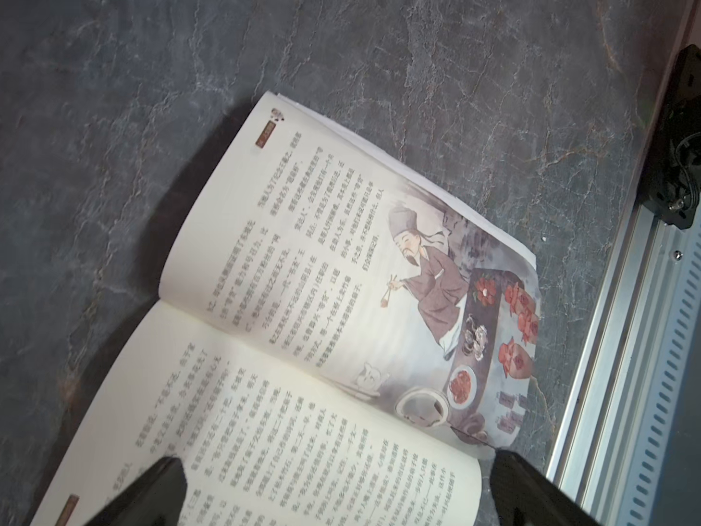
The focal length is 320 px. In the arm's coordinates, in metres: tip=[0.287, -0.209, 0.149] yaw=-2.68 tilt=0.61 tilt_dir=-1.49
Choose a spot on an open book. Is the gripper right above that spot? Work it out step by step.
Open book: pixel (306, 350)
Spot straight below the gripper: (292, 384)
Gap right in the picture ≈ 0.008 m
Gap up in the picture ≈ 0.021 m
Picture right, in the arm's axes = (cos(yaw), sin(yaw)) = (cos(-2.68), sin(-2.68)) = (-0.895, -0.445)
Picture up, in the arm's axes = (-sin(yaw), cos(yaw)) = (0.445, -0.895)
Move = gap right × picture right + gap up × picture up = 0.008 × (-0.895, -0.445) + 0.021 × (0.445, -0.895) = (0.002, -0.022) m
Goal = tip + move = (0.287, -0.209) + (0.002, -0.022) = (0.289, -0.231) m
Length of the move = √(0.002² + (-0.022)²) = 0.022 m
Lined up (within 0.02 m)? 0.022 ≥ 0.02, so no
